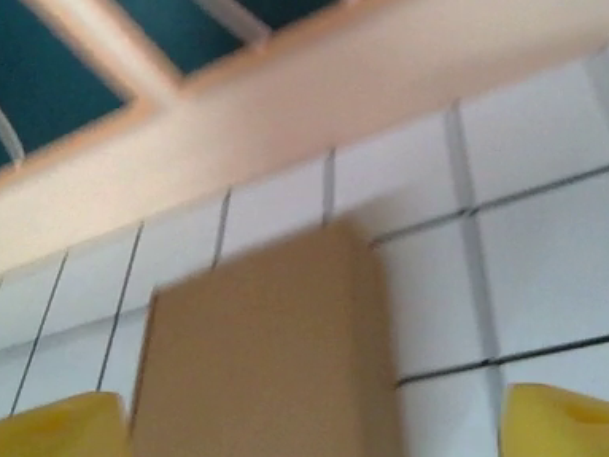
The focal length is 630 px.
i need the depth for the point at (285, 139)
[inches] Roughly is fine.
19 inches.
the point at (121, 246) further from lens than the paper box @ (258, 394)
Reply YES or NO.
YES.
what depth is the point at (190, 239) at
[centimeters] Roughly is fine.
52 centimeters.
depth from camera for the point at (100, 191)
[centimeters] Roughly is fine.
55 centimeters.
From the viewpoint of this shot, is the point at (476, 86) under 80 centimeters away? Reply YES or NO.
YES.
